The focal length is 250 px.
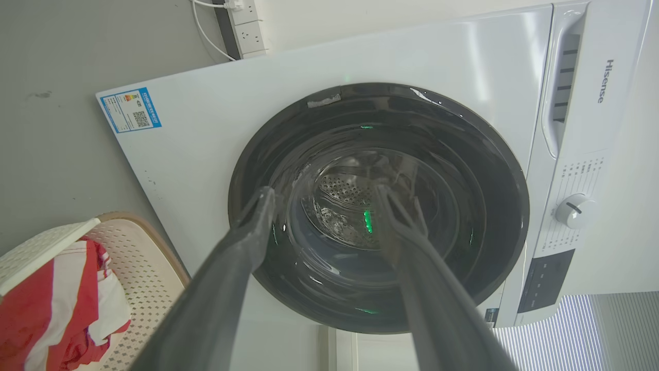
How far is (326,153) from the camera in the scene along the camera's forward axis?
40.7 cm

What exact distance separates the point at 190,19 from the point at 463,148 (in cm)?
85.0

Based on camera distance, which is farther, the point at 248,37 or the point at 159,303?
the point at 248,37

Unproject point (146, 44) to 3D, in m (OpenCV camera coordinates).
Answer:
(-0.441, -0.321, 0.593)

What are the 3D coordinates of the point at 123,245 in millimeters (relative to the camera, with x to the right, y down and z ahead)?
(-328, 109, 393)

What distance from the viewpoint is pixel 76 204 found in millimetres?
414

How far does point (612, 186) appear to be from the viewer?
0.432 metres

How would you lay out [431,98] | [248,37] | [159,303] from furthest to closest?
[248,37] > [159,303] > [431,98]

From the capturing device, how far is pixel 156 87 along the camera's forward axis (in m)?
0.434

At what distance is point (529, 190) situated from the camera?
0.411m

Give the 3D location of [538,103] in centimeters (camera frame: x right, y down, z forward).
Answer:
(30.0, -10.6, 35.4)

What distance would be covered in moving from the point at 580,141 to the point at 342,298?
495 millimetres

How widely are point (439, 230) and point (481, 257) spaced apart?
7.9cm

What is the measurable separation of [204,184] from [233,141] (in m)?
0.120

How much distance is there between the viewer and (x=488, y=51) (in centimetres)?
32.7

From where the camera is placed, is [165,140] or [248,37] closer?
[165,140]

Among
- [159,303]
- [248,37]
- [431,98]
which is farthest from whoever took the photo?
[248,37]

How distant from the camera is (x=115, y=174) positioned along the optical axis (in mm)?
488

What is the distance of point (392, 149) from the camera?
395 millimetres

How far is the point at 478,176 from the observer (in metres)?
0.372

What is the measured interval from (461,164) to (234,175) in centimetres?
36.6

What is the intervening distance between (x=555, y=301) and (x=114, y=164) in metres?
0.971
